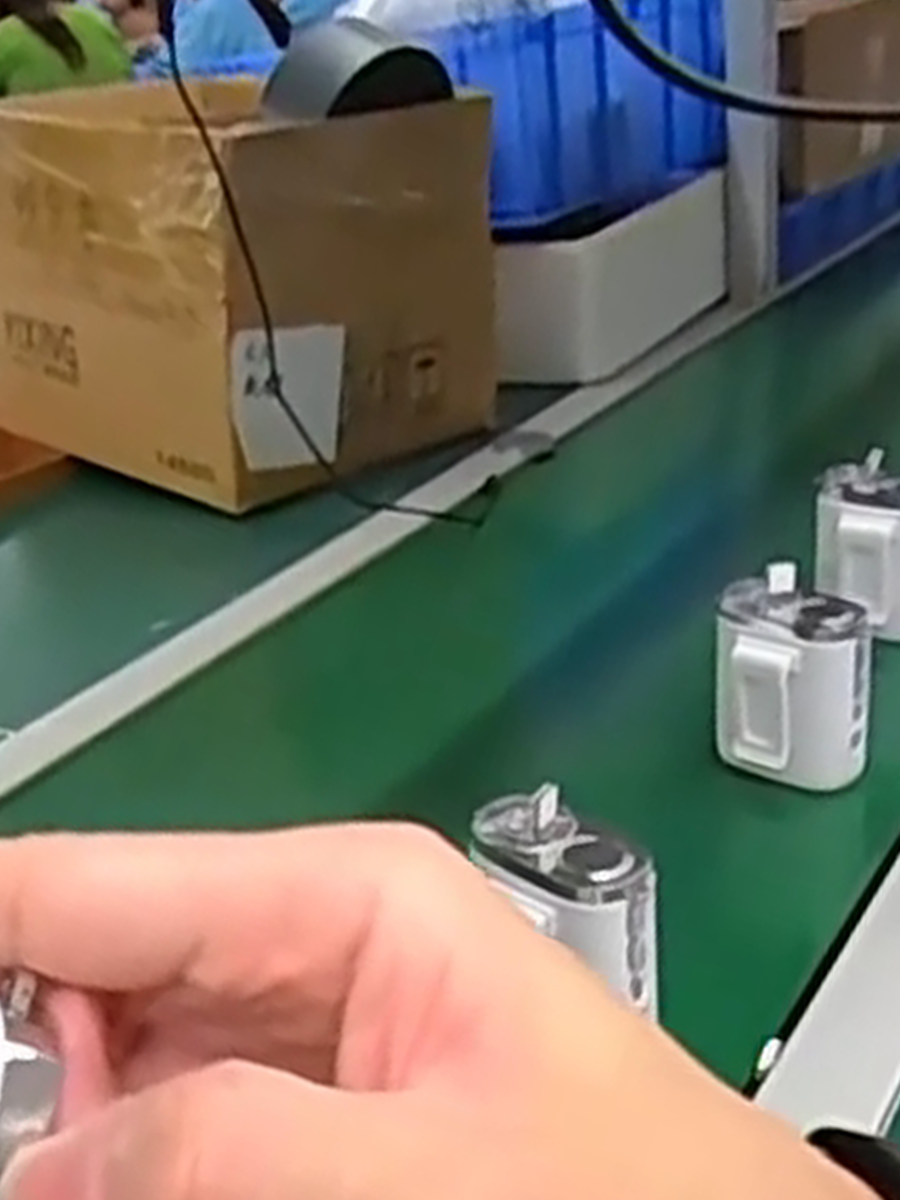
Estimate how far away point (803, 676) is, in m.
0.722
